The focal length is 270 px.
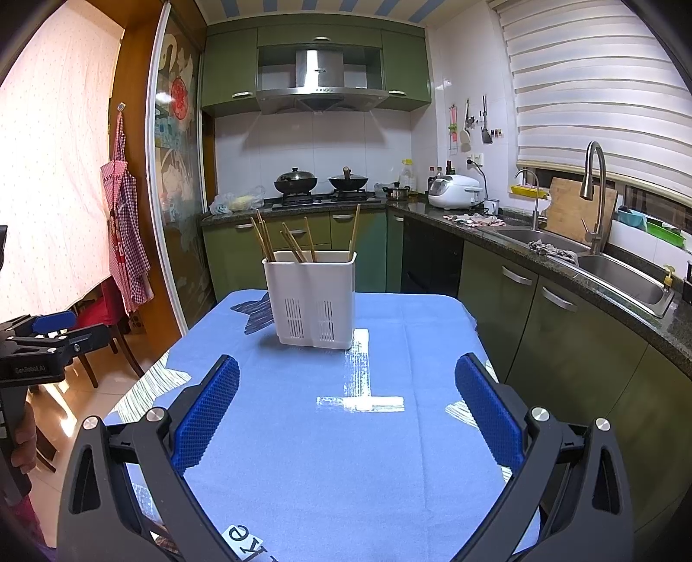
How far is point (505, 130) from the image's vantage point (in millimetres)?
1162

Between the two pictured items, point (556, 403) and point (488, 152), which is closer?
point (556, 403)

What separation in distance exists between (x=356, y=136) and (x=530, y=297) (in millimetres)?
1961

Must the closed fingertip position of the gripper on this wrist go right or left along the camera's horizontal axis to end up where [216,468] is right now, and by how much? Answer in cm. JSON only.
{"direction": "left", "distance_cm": 15.1}

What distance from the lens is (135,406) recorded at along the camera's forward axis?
294 millimetres

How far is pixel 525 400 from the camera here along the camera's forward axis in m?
0.678

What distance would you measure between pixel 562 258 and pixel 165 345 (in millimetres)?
1873

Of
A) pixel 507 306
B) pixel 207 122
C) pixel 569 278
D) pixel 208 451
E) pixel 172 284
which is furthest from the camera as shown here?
pixel 207 122

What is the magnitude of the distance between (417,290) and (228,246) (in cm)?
124.7

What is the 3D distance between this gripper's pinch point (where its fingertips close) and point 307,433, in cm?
22.4

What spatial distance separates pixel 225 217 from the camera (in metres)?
1.589

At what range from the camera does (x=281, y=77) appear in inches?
66.95

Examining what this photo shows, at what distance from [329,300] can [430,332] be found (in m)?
0.213

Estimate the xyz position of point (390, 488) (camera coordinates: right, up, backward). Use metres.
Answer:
(0.049, -0.213, -0.217)

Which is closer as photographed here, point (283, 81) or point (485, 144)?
point (485, 144)

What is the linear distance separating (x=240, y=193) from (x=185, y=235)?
67.7 cm

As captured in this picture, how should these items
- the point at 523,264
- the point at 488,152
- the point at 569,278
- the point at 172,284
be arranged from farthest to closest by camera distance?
the point at 488,152 > the point at 172,284 > the point at 523,264 > the point at 569,278

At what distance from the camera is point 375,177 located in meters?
2.214

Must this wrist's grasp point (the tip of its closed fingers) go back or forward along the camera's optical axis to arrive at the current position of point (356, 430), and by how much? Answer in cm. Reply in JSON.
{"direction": "forward", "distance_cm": 16.6}

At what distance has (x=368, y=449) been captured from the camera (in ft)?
0.878

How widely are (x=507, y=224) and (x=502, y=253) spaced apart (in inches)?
17.16

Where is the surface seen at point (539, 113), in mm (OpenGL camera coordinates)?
(1078, 942, -930)

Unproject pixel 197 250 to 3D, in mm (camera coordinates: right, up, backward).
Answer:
(-957, 223, -1544)

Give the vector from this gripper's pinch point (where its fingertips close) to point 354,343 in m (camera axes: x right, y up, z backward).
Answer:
(0.018, -0.068, -0.339)

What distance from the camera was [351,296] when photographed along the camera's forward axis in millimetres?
412

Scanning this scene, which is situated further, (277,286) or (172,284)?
(172,284)

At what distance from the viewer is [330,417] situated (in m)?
0.317
